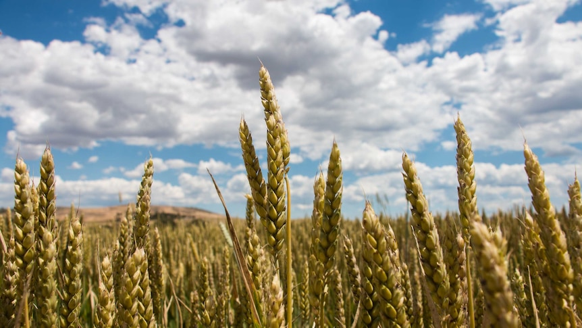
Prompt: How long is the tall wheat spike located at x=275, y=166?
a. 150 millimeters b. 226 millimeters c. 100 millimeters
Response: c

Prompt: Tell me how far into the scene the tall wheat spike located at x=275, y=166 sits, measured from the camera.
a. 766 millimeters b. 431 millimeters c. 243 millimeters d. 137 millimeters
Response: c

